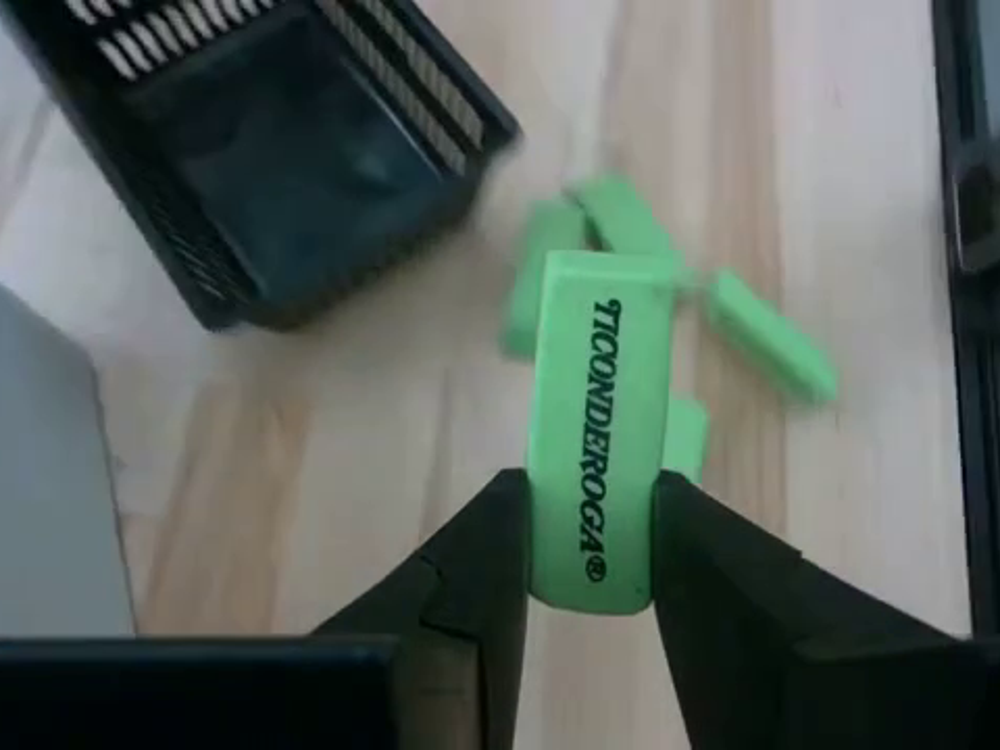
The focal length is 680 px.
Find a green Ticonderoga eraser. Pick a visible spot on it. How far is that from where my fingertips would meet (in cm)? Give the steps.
Where the fingertips would meet: at (587, 499), depth ≈ 11.0 cm
Green Ticonderoga eraser: at (605, 332), depth ≈ 10.6 cm
Forward = object depth − fingertip depth = 10.6 − 11.0 = -0.4 cm
Right of the fingertips ≈ 0.2 cm
Down from the fingertips ≈ -2.7 cm
Total distance = √(forward² + right² + down²) = √((-0.4)² + 0.2² + (-2.7)²) = 2.7 cm
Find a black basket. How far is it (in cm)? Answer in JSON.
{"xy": [294, 128], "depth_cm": 26.8}
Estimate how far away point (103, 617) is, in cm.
19.8
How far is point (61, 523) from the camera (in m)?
0.189
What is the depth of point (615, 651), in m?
0.221
